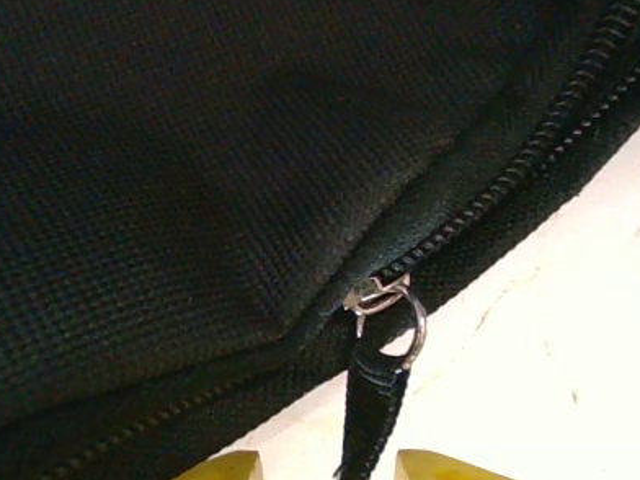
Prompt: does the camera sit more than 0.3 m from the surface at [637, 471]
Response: no

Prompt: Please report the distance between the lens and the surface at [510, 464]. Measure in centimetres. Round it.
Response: About 16 cm.

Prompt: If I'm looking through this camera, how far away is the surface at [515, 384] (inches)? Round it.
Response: Approximately 6 in.

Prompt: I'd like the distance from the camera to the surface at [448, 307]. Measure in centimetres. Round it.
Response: Roughly 15 cm.

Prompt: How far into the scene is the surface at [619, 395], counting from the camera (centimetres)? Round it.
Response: 17 cm from the camera.

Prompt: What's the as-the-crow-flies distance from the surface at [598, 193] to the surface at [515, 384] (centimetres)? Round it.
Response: approx 5 cm

